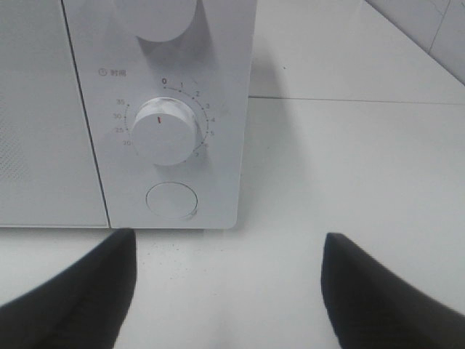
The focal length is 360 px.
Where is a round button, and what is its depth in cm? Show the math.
Location: (171, 200)
Edge pixels: (147, 200), (197, 200)
Size in the image = 197 - 147 = 50 px
Real size ~ 3.4 cm
Depth = focal length * real size / size in the image = 360 * 3.4 / 50 = 24.5 cm
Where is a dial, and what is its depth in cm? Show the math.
Location: (163, 131)
Edge pixels: (164, 97), (164, 165)
Size in the image = 165 - 97 = 68 px
Real size ~ 3.9 cm
Depth = focal length * real size / size in the image = 360 * 3.9 / 68 = 20.6 cm
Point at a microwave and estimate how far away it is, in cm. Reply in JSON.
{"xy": [125, 94], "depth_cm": 19.8}
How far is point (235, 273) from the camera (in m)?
0.257
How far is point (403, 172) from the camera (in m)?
0.368
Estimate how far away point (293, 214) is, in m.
0.309
